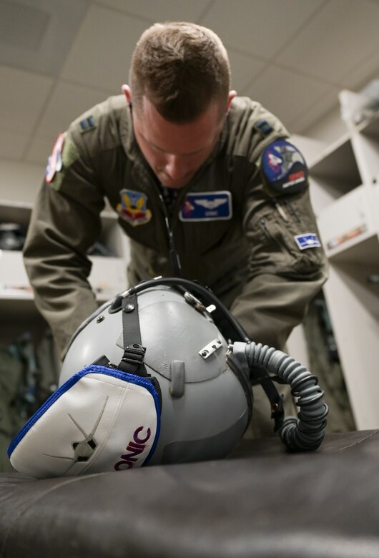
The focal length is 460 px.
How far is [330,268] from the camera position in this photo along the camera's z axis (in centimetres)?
219

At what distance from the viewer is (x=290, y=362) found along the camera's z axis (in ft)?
1.97

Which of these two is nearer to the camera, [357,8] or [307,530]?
[307,530]

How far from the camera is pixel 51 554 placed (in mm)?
302

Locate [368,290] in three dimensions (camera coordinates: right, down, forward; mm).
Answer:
(858, 57, 2201)

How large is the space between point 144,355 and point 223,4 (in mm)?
1935

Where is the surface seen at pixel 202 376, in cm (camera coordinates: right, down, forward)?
(2, 13, 59)

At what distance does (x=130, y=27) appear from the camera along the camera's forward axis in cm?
204

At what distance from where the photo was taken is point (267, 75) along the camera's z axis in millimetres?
2520

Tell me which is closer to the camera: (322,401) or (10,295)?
(322,401)

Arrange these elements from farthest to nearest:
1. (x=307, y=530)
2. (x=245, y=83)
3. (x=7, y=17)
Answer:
(x=245, y=83)
(x=7, y=17)
(x=307, y=530)

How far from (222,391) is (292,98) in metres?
2.54

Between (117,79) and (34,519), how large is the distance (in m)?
2.41

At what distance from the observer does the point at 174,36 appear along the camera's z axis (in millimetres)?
817

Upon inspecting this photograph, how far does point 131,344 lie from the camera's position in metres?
0.58

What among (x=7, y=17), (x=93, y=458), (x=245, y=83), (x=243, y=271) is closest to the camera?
(x=93, y=458)

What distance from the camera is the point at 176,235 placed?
1.11 m

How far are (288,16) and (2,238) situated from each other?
1.71 metres

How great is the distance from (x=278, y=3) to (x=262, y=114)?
4.27ft

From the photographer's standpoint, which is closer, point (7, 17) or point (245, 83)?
point (7, 17)

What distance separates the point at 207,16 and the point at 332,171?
3.06 ft

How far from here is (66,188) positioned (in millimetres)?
1060

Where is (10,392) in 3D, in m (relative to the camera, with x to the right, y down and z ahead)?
(-0.86, 0.55, 2.21)
